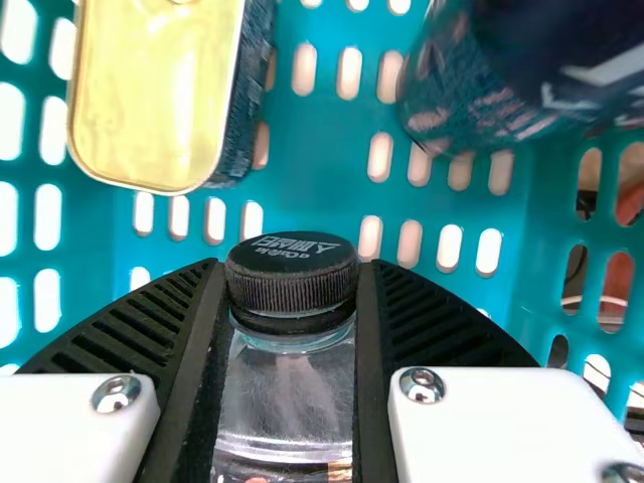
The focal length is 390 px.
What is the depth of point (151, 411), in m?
0.07
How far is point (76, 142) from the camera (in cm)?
13.5
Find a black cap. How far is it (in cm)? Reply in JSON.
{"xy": [293, 273], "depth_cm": 10.6}
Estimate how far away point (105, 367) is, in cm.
7.7
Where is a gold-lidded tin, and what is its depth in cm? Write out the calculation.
Position in the image: (156, 85)
Endpoints: (67, 92), (261, 99)
Span in pixels = sqrt((261 - 67)^2 + (99 - 92)^2) = 194 px
True span: about 6.9 cm
Distance from the camera = focal length * true span / span in pixels = 390 * 6.9 / 194 = 13.9 cm
